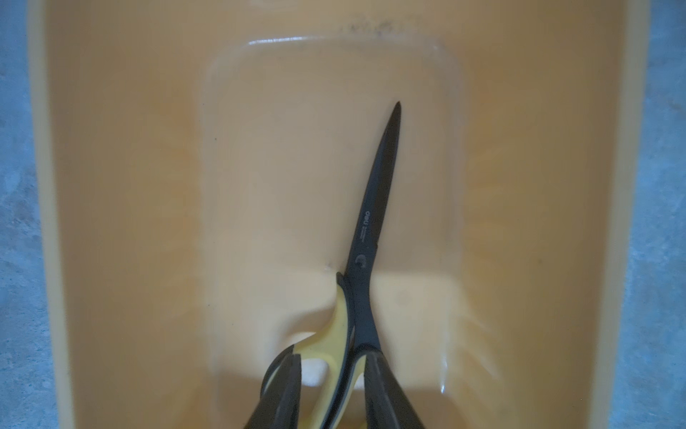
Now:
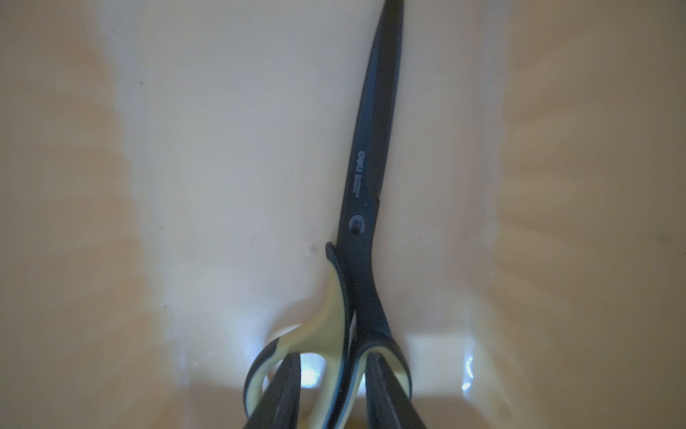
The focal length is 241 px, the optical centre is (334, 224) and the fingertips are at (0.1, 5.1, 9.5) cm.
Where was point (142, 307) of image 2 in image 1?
[193, 303]
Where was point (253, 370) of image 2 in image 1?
[272, 367]
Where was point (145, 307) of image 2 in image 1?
[195, 304]
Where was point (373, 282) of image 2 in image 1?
[369, 305]
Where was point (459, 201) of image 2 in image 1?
[436, 238]
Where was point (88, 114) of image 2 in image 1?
[180, 157]
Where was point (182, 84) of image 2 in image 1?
[246, 143]
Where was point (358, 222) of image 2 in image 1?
[362, 260]
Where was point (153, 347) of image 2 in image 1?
[197, 337]
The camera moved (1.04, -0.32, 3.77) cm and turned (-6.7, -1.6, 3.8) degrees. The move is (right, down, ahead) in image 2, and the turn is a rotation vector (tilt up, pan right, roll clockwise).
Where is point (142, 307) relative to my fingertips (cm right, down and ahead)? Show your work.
In image 1: (193, 303)
Lens distortion: small
With the camera's turn undone = (193, 303) rotated by (6.7, 1.6, -3.8) degrees = (211, 280)
Parallax in x = 211 - 142 = 69 px
Pixels from centre = 211 - 334 = -123 px
Depth = (focal length × move right - pixels from centre × move ahead) / parallax = (241 × 1.04 - (-123) × 3.77) / 69 = (250.64 - (-463.71)) / 69 = 714.35 / 69 = 10.4 cm
Right of the camera ≈ -8.3 cm
Down from the camera ≈ 3.3 cm
Offset = (right, down, depth) - fingertips = (-8.3, 3.3, 10.4) - (0.1, 5.1, 9.5) = (-8.4, -1.8, 0.9) cm
Between the fingers? no
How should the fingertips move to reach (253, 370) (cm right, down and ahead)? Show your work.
In image 1: (272, 367)
Lens distortion: small
With the camera's turn undone = (272, 367) rotated by (6.7, 1.6, -3.8) degrees = (291, 334)
Parallax in x = 291 - 253 = 38 px
Pixels from centre = 291 - 334 = -43 px
Depth = (focal length × move right - pixels from centre × move ahead) / parallax = (241 × 1.04 - (-43) × 3.77) / 38 = (250.64 - (-162.11)) / 38 = 412.75 / 38 = 10.9 cm
Right of the camera ≈ -3.6 cm
Down from the camera ≈ 6.2 cm
Offset = (right, down, depth) - fingertips = (-3.6, 6.2, 10.9) - (0.1, 5.1, 9.5) = (-3.7, 1.1, 1.4) cm
Between the fingers? maybe
